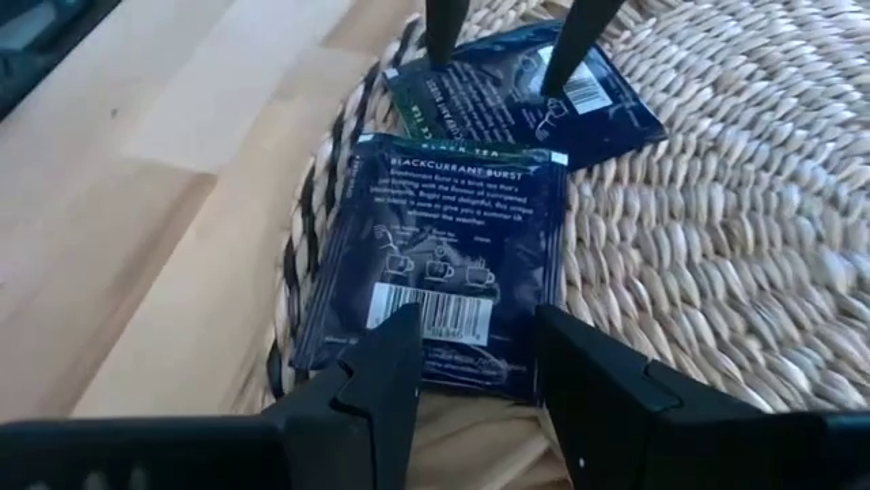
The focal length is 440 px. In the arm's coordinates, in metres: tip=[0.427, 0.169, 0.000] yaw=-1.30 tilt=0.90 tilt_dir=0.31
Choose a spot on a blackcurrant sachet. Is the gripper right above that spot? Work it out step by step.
Blackcurrant sachet: pixel (442, 232)
Where the gripper would land: (485, 322)
Gap right in the image ~ -0.010 m
Gap up in the image ~ 0.024 m
Image right, in the arm's axes = (cos(yaw), sin(yaw)) = (cos(-1.30), sin(-1.30)) = (0.267, -0.964)
Image up, in the arm's axes = (-sin(yaw), cos(yaw)) = (0.964, 0.267)
Move = gap right * image right + gap up * image up = -0.010 * (0.267, -0.964) + 0.024 * (0.964, 0.267) = (0.020, 0.016) m
Target = tip + move = (0.427, 0.169) + (0.020, 0.016) = (0.447, 0.185) m
Length of the move = sqrt(0.020**2 + 0.016**2) = 0.026 m
Lined up (within 0.02 m)? 0.026 >= 0.02, so no
